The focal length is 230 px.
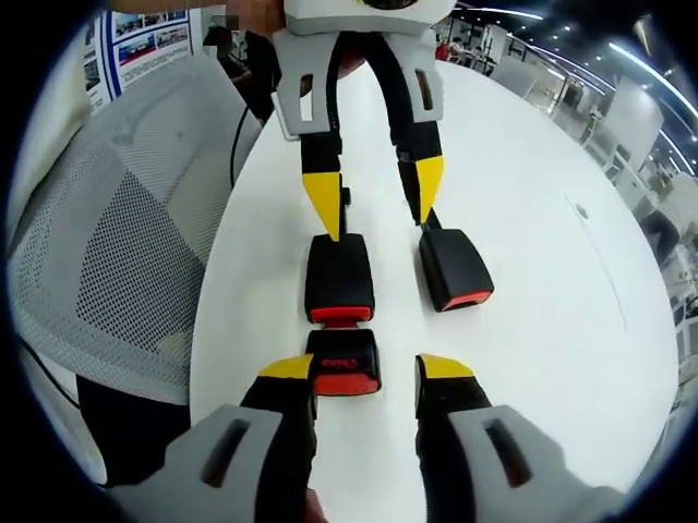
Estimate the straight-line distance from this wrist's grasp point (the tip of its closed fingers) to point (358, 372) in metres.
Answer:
0.012

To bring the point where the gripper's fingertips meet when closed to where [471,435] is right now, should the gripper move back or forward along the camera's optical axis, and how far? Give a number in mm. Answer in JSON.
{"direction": "back", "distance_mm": 80}

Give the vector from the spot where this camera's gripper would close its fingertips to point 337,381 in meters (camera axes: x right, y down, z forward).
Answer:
(-0.015, 0.016, 0.008)

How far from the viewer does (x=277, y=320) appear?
6.98 inches

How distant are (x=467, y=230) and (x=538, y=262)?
0.113m

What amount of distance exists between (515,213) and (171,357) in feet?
1.445

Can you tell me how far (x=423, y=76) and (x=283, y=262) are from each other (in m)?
0.187

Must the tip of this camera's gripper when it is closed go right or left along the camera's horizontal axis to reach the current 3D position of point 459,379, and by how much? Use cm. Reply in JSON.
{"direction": "right", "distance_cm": 3.9}

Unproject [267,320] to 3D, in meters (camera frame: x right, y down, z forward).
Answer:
(-0.072, 0.050, 0.176)

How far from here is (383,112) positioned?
399 mm

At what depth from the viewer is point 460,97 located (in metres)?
0.492

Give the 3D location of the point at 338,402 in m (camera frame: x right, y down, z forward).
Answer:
(-0.012, 0.104, 0.146)

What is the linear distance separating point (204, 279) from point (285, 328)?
3.89 inches

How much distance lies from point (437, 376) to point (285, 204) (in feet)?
0.752

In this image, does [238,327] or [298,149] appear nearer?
[238,327]

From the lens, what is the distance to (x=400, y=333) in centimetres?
17.8

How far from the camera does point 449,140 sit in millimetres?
347

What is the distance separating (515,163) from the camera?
337 mm

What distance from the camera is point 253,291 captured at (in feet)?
0.622

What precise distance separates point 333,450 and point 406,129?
0.721ft

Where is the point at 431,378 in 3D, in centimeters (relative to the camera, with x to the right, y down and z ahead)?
(3.1, 4.8, 8.2)

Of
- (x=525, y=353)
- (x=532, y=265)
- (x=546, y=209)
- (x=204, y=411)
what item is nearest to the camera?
(x=204, y=411)

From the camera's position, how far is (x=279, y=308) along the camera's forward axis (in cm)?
18.3

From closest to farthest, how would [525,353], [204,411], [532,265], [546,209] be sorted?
[204,411] < [525,353] < [532,265] < [546,209]

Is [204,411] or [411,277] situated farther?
[411,277]

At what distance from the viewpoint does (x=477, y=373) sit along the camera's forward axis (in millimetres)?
160

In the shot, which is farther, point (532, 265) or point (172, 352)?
point (532, 265)
